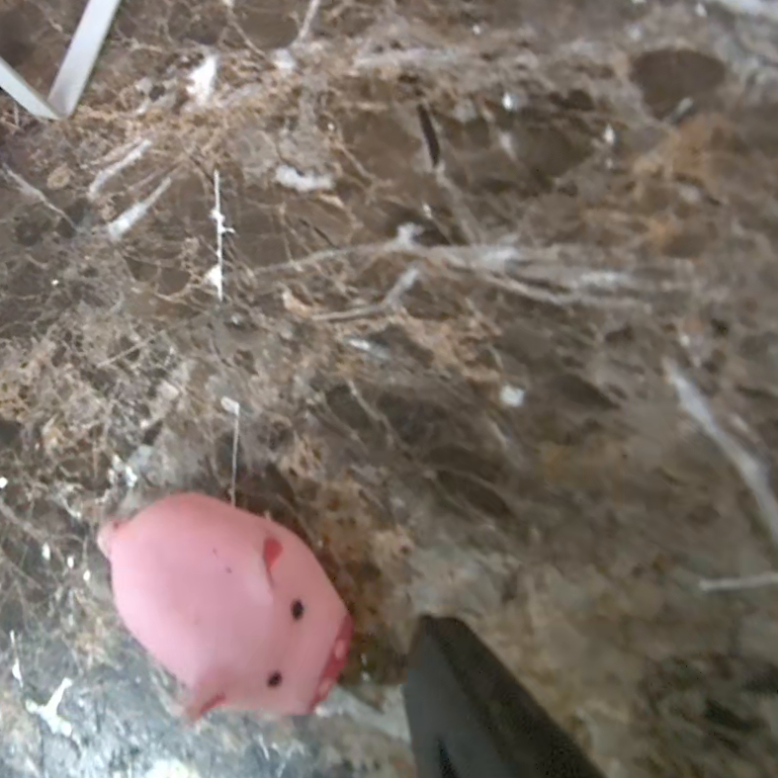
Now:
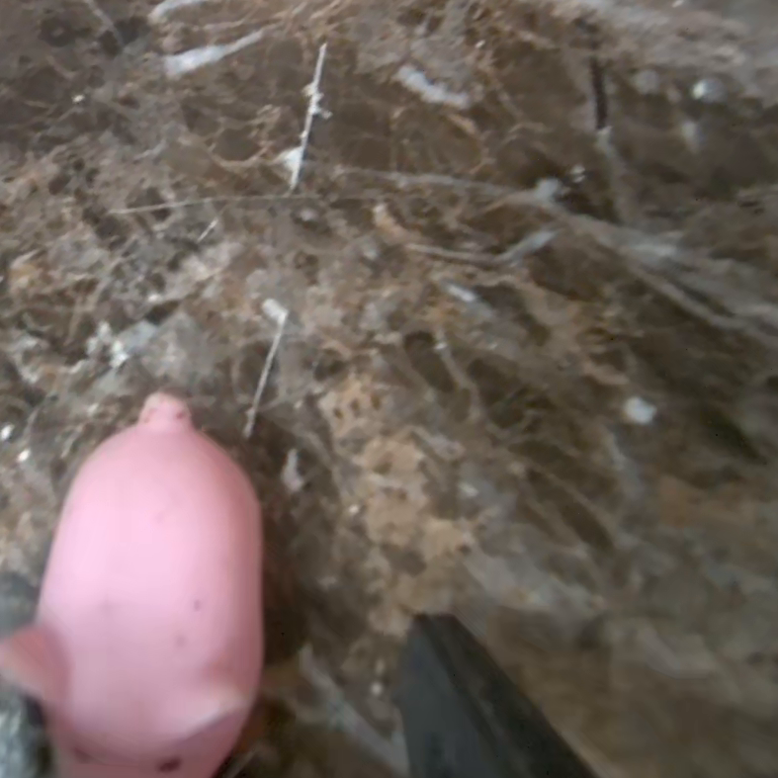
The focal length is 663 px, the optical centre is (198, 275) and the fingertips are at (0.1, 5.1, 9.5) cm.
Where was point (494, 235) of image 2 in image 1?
[375, 287]
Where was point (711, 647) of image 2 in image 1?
[602, 571]
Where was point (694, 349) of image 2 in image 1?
[544, 330]
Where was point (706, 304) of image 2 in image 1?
[547, 289]
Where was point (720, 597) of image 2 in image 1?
[601, 529]
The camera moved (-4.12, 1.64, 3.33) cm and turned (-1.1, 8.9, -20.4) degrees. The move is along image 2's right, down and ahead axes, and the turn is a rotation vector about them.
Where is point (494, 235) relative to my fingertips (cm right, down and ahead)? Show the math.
Same point in image 1: (375, 287)
Lens distortion: small
Corrected for the turn = (375, 287) rotated by (1.1, -8.9, 20.4) degrees = (258, 316)
Shift in x = 258 − 494 = -236 px
Pixels from centre = 258 − 198 = 60 px
Depth = (focal length × move right − pixels from centre × move ahead) / shift = (663 × (-4.12) − 60 × 3.33) / (-236) = (-2731.56 − 199.8) / (-236) = -2931.36 / (-236) = 12.4 cm
Right of the camera = (x − centre x) × depth / focal length = (494 − 198) × 12.4 / 663 = 5.5 cm
Down from the camera = (y − centre y) × depth / focal length = (235 − 275) × 12.4 / 663 = -0.7 cm
Offset = (right, down, depth) − fingertips = (5.5, -0.7, 12.4) − (0.1, 5.1, 9.5) = (5.4, -5.8, 2.9) cm
Between the fingers? no
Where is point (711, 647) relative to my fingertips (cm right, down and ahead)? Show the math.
Same point in image 1: (602, 571)
Lens distortion: small
Corrected for the turn = (602, 571) rotated by (1.1, -8.9, 20.4) degrees = (358, 633)
Shift in x = 358 − 711 = -353 px
Pixels from centre = 358 − 198 = 160 px
Depth = (focal length × move right − pixels from centre × move ahead) / shift = (663 × (-4.12) − 160 × 3.33) / (-353) = (-2731.56 − 532.8) / (-353) = -3264.36 / (-353) = 9.2 cm
Right of the camera ≈ 7.2 cm
Down from the camera ≈ 4.8 cm
Offset = (right, down, depth) − fingertips = (7.2, 4.8, 9.2) − (0.1, 5.1, 9.5) = (7.1, -0.3, -0.3) cm
Between the fingers? no
